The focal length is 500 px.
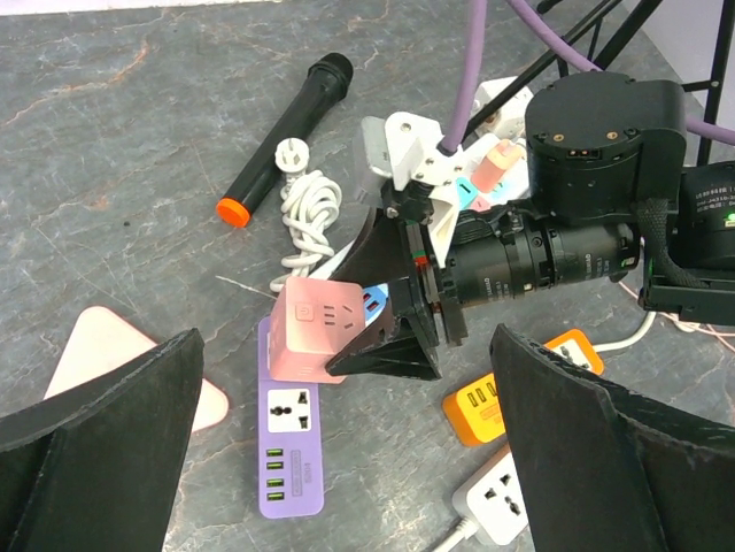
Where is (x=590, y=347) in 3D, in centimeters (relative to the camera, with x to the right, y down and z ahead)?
(21.6, 7.0, 48.6)

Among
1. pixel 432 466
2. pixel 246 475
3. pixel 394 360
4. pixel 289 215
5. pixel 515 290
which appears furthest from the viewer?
pixel 289 215

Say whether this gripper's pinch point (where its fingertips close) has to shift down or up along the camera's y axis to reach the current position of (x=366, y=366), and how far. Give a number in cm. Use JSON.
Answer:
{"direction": "down", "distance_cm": 4.2}

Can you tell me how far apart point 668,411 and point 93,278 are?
455 mm

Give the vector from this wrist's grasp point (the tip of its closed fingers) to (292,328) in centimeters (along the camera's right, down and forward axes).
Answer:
(-4.6, 1.7, 19.0)

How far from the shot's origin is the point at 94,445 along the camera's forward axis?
0.084 metres

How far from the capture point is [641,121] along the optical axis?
219 millimetres

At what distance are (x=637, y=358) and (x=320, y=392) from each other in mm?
341

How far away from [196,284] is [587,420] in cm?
41.4

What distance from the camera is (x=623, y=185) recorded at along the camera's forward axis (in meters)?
0.241

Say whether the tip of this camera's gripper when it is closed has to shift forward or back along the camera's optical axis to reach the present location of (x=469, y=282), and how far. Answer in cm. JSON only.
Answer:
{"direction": "forward", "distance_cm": 14.4}

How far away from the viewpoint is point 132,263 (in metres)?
0.447

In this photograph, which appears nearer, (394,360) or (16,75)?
(394,360)

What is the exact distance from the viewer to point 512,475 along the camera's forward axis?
1.363 feet

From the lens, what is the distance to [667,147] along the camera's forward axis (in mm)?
221

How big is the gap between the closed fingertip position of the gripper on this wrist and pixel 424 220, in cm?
11.1

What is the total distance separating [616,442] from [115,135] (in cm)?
54.3

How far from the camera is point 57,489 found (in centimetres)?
7.3

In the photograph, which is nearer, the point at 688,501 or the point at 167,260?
the point at 688,501

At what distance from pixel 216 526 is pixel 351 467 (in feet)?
0.376

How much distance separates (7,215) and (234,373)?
0.253 metres

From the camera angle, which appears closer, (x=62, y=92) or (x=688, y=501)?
(x=688, y=501)

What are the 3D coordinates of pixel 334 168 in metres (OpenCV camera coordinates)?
(-0.036, -0.118, 0.547)

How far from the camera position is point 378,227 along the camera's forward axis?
328mm

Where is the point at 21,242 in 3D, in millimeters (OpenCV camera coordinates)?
(-309, -30, 432)

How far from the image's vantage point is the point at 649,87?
0.227 m

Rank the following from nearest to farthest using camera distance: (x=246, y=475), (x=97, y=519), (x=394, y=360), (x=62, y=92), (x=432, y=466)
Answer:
1. (x=97, y=519)
2. (x=394, y=360)
3. (x=246, y=475)
4. (x=432, y=466)
5. (x=62, y=92)
